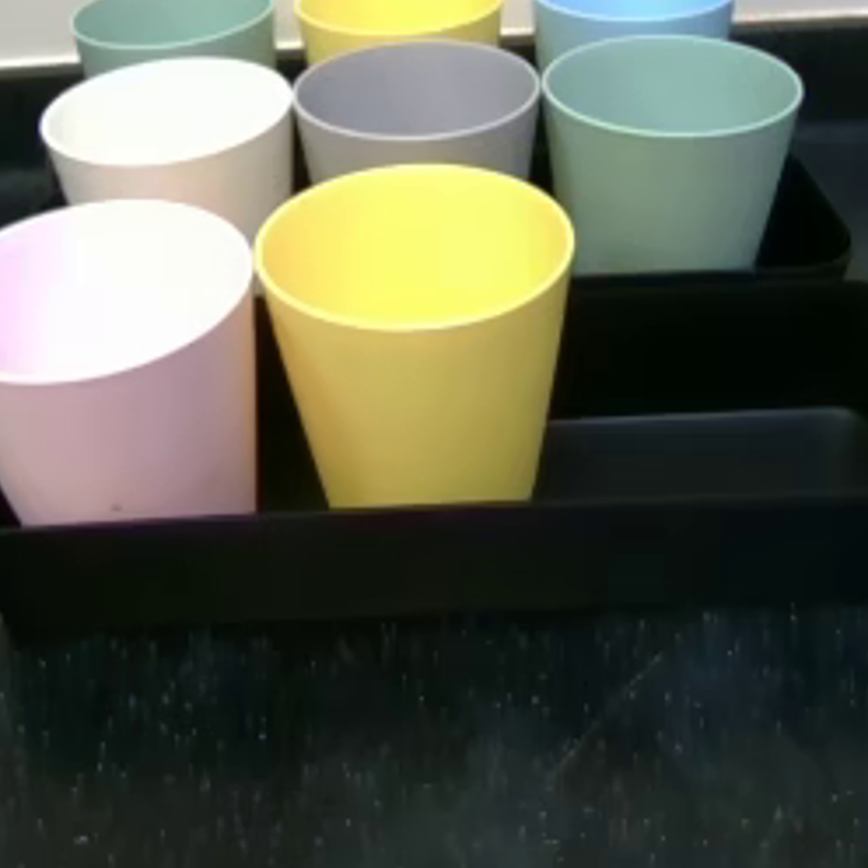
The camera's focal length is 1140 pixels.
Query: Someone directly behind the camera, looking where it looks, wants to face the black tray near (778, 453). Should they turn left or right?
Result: Right
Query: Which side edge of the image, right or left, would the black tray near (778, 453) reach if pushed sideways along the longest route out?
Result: Left
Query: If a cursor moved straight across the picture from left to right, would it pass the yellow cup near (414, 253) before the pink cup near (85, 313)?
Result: No
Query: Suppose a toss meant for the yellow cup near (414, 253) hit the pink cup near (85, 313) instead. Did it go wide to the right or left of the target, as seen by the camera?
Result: Left
